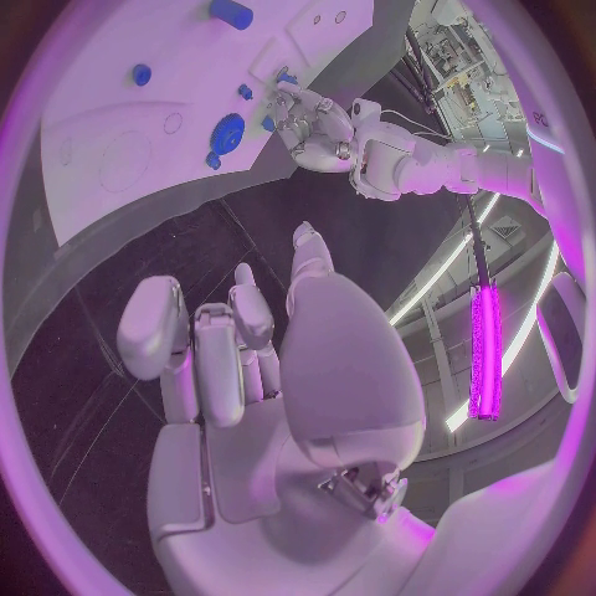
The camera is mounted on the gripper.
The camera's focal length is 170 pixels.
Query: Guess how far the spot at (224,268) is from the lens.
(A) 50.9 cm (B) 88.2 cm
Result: (B)
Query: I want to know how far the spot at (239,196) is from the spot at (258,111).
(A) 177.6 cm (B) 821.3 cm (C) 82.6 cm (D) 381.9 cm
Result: (C)
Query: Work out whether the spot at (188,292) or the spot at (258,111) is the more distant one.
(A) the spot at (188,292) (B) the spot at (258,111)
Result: (A)
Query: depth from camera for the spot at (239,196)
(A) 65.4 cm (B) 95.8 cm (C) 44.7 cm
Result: (B)
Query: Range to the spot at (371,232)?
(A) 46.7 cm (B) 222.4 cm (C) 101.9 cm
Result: (C)
